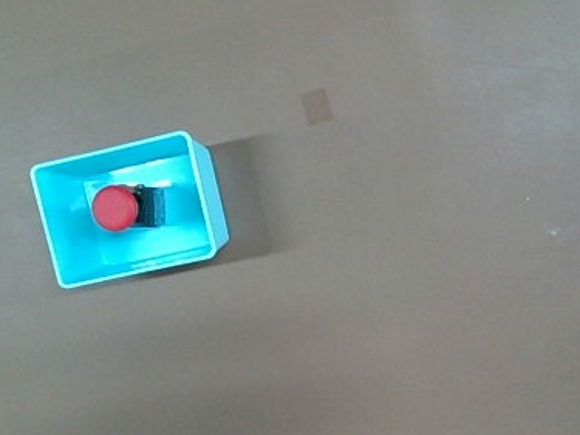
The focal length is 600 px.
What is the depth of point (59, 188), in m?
0.535
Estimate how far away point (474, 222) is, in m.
0.554
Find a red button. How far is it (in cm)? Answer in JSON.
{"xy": [115, 203], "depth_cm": 49.6}
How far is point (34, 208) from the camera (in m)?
0.582
